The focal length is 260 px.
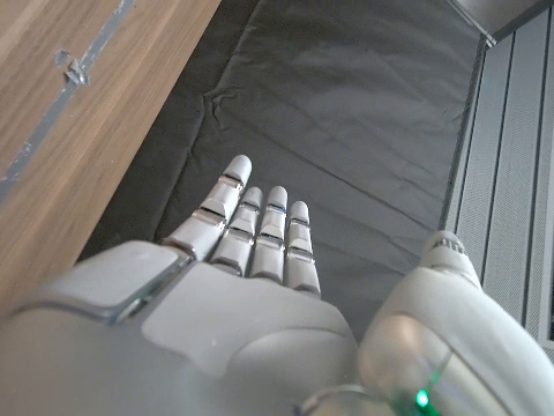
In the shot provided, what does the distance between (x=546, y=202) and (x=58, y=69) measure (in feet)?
5.107

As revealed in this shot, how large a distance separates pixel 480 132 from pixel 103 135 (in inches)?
67.80

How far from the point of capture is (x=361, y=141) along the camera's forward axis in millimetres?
734

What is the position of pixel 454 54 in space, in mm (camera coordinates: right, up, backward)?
(664, 528, -919)

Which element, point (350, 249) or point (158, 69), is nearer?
point (158, 69)

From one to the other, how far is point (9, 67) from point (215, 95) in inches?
16.70

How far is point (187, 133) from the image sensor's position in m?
0.576

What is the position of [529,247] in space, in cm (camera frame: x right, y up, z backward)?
(108.1, -15.7, -99.7)

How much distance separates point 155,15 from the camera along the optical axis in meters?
0.376

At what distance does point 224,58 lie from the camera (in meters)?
0.624

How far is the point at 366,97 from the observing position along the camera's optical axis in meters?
0.756

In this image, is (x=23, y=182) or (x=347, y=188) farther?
(x=347, y=188)

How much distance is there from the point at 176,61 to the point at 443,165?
2.758ft

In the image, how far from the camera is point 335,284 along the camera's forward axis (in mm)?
656

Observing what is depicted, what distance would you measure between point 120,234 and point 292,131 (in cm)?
43.2

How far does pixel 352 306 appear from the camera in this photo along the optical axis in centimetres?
66.7

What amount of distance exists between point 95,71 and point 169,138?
0.259 m

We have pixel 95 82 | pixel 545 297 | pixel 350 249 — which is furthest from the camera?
pixel 545 297

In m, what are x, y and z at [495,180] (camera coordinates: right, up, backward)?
(1.109, 0.127, -1.205)

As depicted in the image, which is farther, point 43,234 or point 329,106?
point 329,106

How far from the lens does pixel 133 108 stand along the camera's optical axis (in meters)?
0.434

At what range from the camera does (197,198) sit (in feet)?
1.863

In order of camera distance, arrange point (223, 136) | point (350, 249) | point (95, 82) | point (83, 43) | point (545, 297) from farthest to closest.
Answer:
point (545, 297)
point (350, 249)
point (223, 136)
point (95, 82)
point (83, 43)
